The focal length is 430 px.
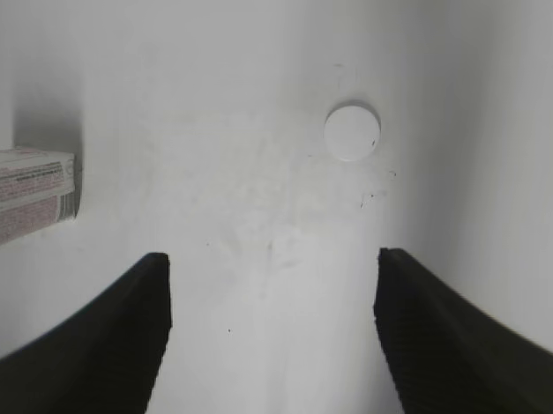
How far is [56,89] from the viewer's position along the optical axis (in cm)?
33.5

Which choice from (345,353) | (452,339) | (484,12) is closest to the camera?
(452,339)

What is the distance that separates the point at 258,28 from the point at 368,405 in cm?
29.6

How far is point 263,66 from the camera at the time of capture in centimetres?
30.4

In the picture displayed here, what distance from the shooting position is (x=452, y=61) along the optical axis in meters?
0.282

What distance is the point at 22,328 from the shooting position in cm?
38.7

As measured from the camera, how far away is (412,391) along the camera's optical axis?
0.098 m

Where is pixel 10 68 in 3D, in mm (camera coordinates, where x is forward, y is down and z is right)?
(338, -109, -208)

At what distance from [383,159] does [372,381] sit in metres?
0.172

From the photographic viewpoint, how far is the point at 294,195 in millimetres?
320

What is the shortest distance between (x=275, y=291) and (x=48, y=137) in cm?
21.6

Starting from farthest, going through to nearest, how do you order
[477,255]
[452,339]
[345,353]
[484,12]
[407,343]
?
[345,353]
[477,255]
[484,12]
[407,343]
[452,339]

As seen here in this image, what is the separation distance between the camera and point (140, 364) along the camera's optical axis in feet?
0.326

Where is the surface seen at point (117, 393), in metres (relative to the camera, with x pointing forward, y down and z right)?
(0.086, 0.036, -0.031)

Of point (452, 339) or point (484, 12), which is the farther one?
point (484, 12)

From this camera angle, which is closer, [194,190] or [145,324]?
[145,324]

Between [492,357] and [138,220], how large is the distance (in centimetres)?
31.1

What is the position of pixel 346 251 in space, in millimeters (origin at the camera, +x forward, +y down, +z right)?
(322, 33, 52)

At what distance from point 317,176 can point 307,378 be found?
0.162 m

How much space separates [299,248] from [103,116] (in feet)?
0.595

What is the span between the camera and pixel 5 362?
0.072 metres

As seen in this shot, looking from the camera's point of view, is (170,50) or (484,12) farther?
(170,50)

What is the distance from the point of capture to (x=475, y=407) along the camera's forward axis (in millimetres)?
67
